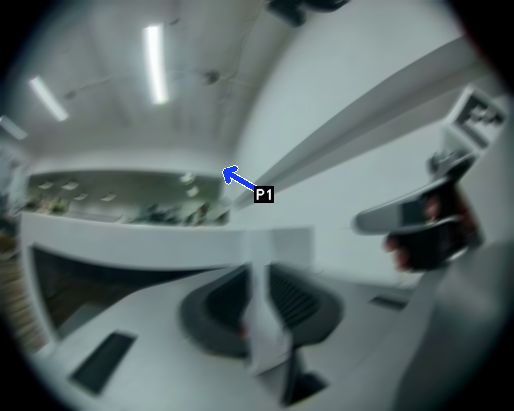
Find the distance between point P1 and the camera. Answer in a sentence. The range from the camera to point P1 is 9 ft.
